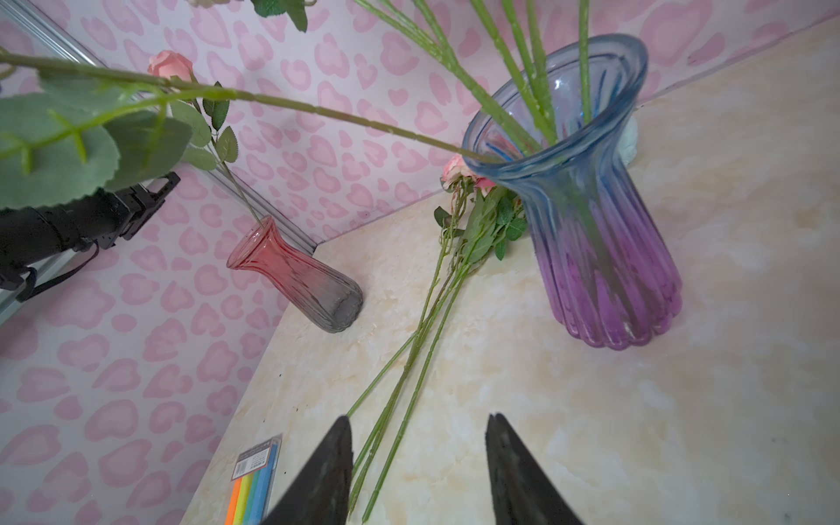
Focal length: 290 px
which way to nudge the arm for the stem near [582, 39], left or right
Reply in plain English.
=> The stem near [582, 39]? right.
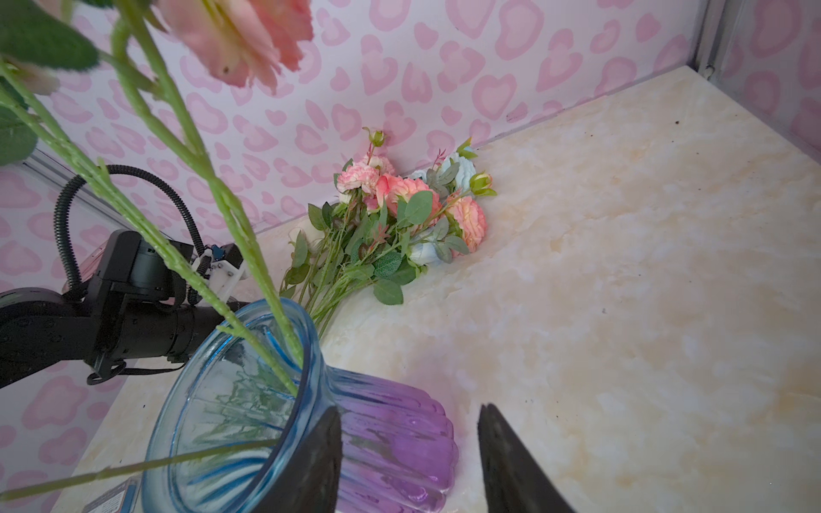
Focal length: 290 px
which way to nudge the arm for the pink rose near [466, 210], left or right
Reply in plain English.
=> The pink rose near [466, 210]? right.
